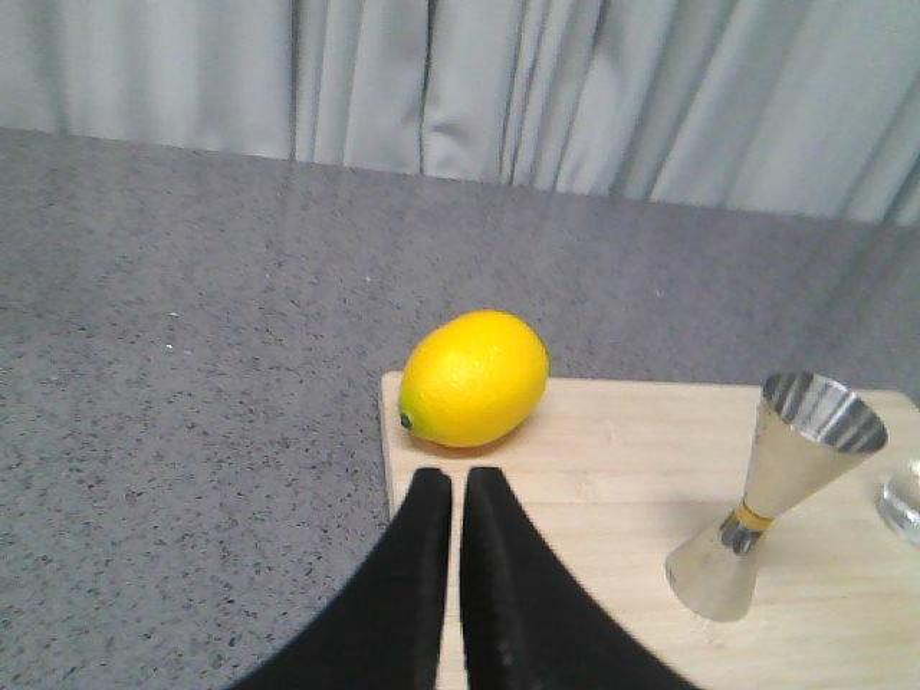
(1) How far past the fingertips, in the pointing direction, is the lemon @ (475, 380)?
Solution: 21.4 centimetres
(2) Give me the side offset to the lemon @ (475, 380), measured from the fingertips.
Solution: right by 1.0 centimetres
(3) L/R offset to the jigger @ (815, 431) from the tips?
Solution: right by 14.6 centimetres
(4) Is the jigger @ (815, 431) beyond where the jaws end up after a 9 centimetres advance along their pointing direction? (Y/N)
Solution: Y
